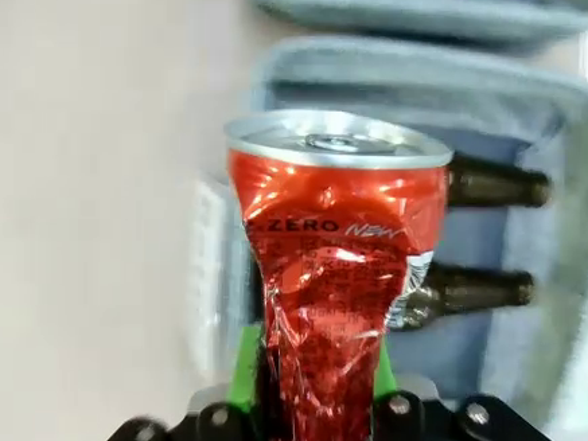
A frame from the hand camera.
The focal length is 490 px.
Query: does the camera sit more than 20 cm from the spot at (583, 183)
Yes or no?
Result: yes
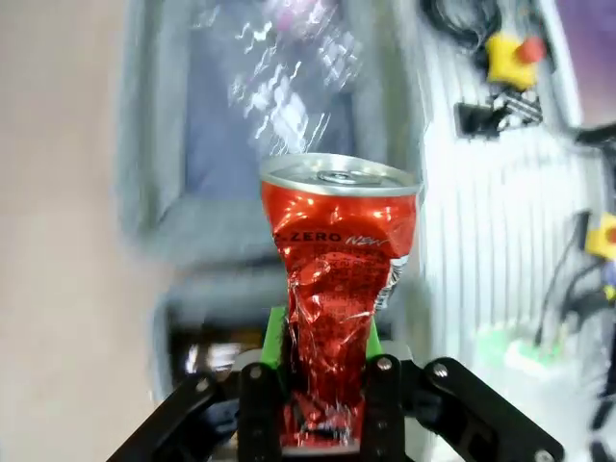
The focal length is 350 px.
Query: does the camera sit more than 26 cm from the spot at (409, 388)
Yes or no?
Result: no
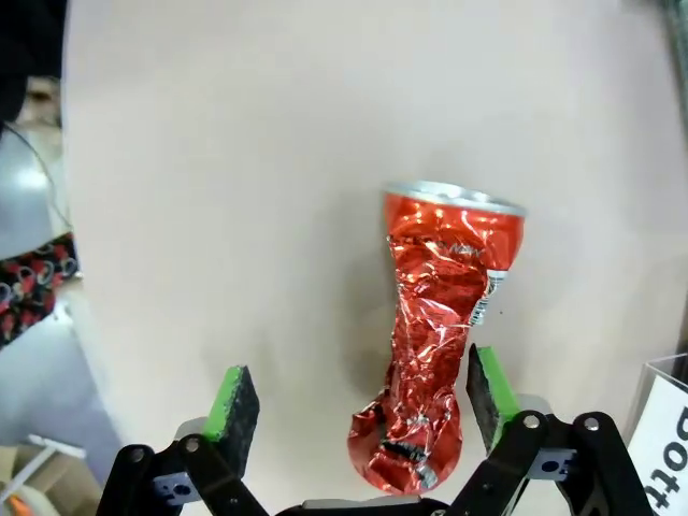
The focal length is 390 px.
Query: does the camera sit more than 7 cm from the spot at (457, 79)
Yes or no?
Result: yes
